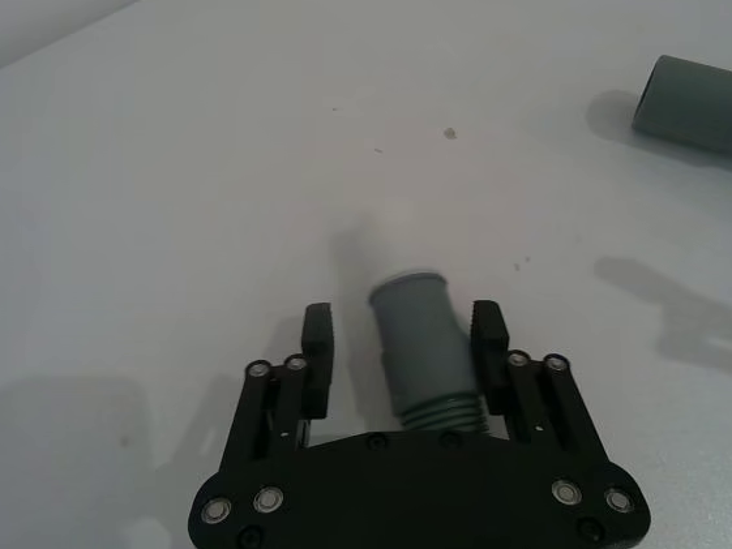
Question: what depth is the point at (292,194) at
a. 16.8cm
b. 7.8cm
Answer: a

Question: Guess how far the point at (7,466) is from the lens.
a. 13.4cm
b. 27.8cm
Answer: a

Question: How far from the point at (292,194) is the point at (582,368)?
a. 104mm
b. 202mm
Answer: a

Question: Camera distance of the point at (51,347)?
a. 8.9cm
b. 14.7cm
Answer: b

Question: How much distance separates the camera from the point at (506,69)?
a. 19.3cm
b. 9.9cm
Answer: a

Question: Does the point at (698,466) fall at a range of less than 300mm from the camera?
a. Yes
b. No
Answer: a

